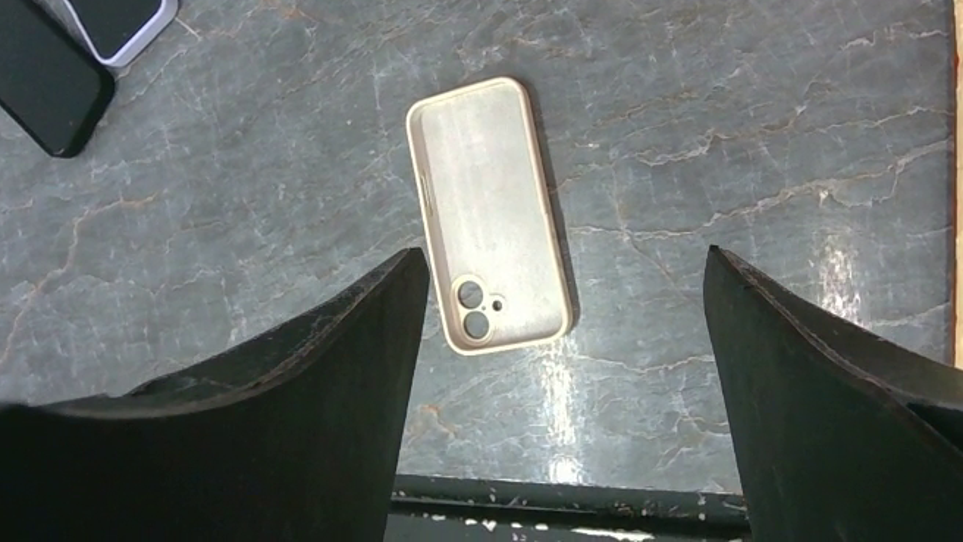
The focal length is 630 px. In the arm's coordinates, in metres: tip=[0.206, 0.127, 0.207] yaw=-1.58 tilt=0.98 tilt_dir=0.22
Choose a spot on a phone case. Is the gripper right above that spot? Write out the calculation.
Phone case: pixel (491, 237)
Going straight down, the gripper lands at: (684, 244)
Error right in the image ≈ -0.112 m
Error up in the image ≈ 0.004 m
Image right, in the arm's axes = (cos(yaw), sin(yaw)) = (cos(-1.58), sin(-1.58)) = (-0.009, -1.000)
Image up, in the arm's axes = (-sin(yaw), cos(yaw)) = (1.000, -0.009)
Move = error right × image right + error up × image up = -0.112 × (-0.009, -1.000) + 0.004 × (1.000, -0.009) = (0.005, 0.112) m
Goal = tip + move = (0.206, 0.127) + (0.005, 0.112) = (0.211, 0.239) m
Length of the move = √(0.005² + 0.112²) = 0.112 m
Lined up (within 0.02 m)? 0.112 ≥ 0.02, so no
